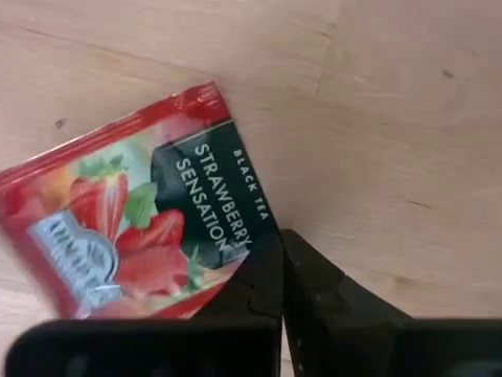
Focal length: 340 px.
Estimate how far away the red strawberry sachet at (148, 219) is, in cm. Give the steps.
Physical size ≈ 7.5 cm
Endpoints: (31, 272), (254, 173)
Apparent size = √((254 - 31)² + (272 - 173)²) = 244 px
Distance = focal length × physical size / apparent size = 340 × 7.5 / 244 = 10.5 cm
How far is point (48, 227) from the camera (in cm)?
9.9
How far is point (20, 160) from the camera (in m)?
0.104
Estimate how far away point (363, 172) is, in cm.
9.5
